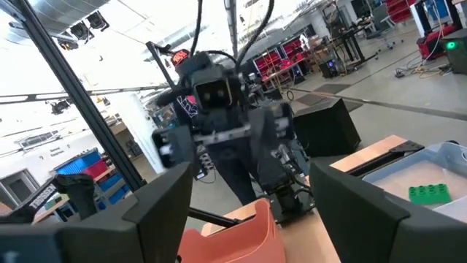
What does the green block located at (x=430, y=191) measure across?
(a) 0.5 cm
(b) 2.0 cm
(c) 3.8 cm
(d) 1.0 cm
(c) 3.8 cm

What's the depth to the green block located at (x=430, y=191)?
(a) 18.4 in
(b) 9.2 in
(a) 18.4 in

